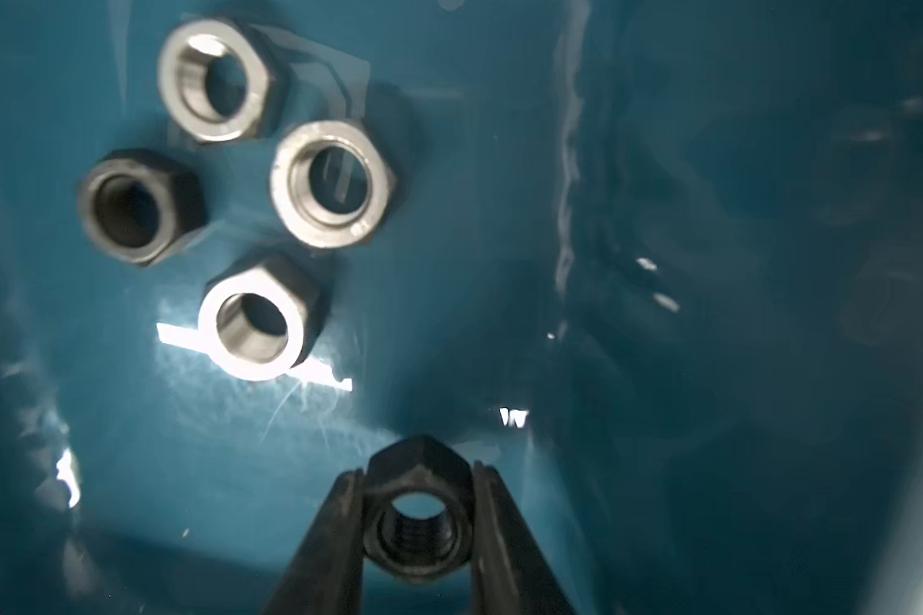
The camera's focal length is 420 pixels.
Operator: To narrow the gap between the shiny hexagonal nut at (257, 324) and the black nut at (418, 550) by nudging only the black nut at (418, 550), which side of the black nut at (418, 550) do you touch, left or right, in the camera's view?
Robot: Right
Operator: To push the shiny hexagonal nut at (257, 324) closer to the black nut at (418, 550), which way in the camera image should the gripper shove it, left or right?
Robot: Right
